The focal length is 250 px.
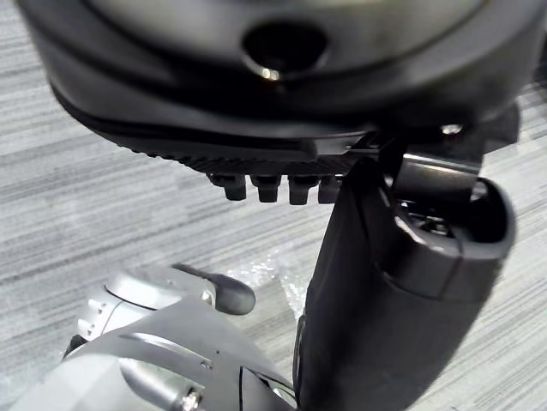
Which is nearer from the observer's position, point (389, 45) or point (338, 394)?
point (389, 45)

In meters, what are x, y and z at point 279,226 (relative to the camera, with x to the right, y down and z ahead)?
(0.013, 0.047, 0.571)

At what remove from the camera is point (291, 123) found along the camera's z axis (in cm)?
5.5

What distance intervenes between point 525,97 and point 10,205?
1.322m

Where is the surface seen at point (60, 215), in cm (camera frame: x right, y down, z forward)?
(-42.3, 2.1, 52.5)

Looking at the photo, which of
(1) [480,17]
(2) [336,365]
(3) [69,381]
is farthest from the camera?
(3) [69,381]

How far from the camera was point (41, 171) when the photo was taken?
1.736 ft

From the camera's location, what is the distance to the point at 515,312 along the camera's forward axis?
25.14 inches

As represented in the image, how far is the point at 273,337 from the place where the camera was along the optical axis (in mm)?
539

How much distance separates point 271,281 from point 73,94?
535 millimetres

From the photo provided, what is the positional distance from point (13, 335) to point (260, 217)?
20.43 inches

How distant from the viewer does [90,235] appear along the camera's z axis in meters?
0.526

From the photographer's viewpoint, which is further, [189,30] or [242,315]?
[242,315]

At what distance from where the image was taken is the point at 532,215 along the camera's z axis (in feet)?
2.248

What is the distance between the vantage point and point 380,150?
6.3 centimetres

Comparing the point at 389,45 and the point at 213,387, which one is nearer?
the point at 389,45

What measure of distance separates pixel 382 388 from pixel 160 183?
1.868 feet

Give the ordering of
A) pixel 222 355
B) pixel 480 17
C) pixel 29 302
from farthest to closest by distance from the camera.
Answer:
pixel 29 302 > pixel 222 355 > pixel 480 17

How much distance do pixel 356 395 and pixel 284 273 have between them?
506 millimetres

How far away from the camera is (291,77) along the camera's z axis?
0.164 feet

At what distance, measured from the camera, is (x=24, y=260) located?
500 millimetres

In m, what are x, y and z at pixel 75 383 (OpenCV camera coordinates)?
(-0.085, 0.077, 0.108)

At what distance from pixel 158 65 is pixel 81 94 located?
1.8cm
